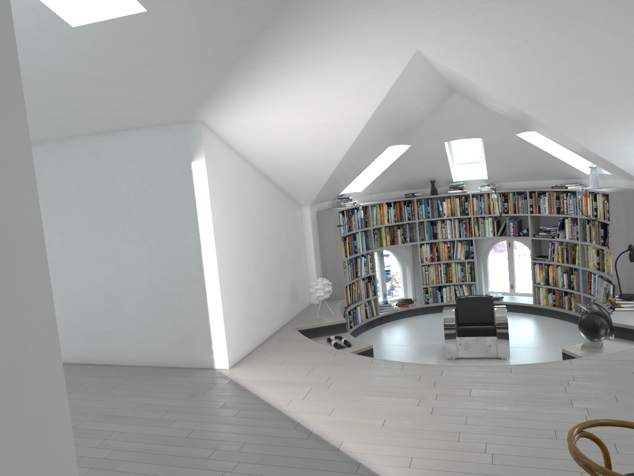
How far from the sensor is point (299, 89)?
4894 millimetres

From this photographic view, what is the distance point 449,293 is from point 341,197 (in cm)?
266

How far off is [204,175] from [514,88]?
307 centimetres

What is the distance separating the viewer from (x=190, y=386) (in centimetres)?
544

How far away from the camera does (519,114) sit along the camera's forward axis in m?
5.83

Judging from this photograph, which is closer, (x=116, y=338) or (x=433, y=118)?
(x=116, y=338)

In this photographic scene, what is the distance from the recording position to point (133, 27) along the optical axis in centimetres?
413

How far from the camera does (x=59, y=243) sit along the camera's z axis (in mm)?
6359

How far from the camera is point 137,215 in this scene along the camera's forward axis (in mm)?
5960

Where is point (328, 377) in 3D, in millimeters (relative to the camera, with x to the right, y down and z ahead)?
(111, 1516, 5331)

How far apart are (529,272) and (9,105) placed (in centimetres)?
3194

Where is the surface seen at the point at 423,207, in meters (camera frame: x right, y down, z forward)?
(1.82, -0.23, 9.43)

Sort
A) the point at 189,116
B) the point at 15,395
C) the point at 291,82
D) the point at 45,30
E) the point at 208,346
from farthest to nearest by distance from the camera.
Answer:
1. the point at 208,346
2. the point at 189,116
3. the point at 291,82
4. the point at 45,30
5. the point at 15,395

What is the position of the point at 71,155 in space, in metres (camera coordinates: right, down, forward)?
(-2.75, -0.73, 6.14)

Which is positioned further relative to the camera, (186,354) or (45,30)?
(186,354)

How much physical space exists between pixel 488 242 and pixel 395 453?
6.39m

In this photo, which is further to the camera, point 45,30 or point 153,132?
point 153,132

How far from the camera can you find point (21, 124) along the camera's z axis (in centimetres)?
270

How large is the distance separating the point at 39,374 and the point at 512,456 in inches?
116

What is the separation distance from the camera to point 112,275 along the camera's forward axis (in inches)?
243

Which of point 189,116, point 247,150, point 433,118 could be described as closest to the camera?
point 189,116

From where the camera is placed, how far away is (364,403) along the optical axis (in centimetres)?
468

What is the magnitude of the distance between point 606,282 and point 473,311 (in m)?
1.76
